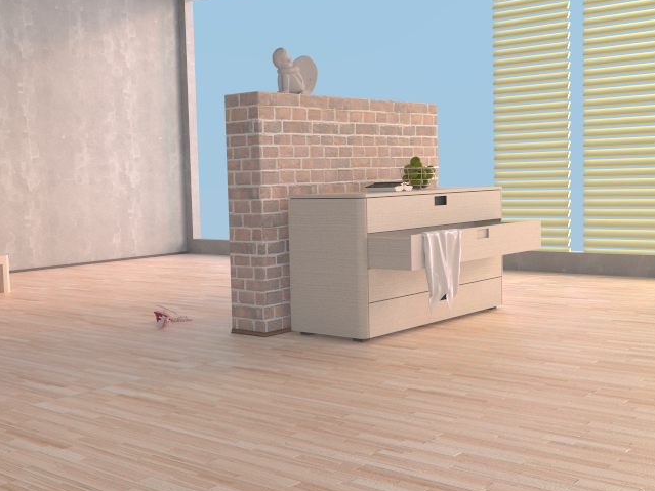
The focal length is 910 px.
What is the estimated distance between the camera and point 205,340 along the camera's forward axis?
387cm

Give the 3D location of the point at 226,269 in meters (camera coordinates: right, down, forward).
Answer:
(-0.78, 0.18, 6.92)

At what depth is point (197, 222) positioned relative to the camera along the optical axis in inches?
332

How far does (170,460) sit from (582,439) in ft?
3.44

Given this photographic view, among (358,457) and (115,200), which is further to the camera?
(115,200)

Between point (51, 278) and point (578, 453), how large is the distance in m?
5.02

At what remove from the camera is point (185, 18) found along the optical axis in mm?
8239

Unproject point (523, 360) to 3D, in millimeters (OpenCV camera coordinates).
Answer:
(709, 418, 3368)

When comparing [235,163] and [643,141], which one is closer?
[235,163]

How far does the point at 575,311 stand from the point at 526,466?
2.46 metres

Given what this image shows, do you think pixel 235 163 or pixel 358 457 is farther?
pixel 235 163

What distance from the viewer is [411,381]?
3048mm

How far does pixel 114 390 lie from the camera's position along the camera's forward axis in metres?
2.98

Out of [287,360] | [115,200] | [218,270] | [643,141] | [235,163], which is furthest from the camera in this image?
[115,200]

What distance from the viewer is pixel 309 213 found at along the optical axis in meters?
3.87

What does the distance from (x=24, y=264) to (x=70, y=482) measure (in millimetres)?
5358

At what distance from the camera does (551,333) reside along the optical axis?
3.90 m

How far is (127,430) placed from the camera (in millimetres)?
2502

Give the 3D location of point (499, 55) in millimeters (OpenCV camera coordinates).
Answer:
(1175, -1301, 6348)

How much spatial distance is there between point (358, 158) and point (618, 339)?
4.79 ft

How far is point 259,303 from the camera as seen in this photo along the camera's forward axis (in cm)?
394

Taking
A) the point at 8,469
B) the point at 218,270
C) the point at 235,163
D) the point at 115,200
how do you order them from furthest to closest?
the point at 115,200 > the point at 218,270 > the point at 235,163 > the point at 8,469

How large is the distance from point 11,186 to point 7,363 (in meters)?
3.86
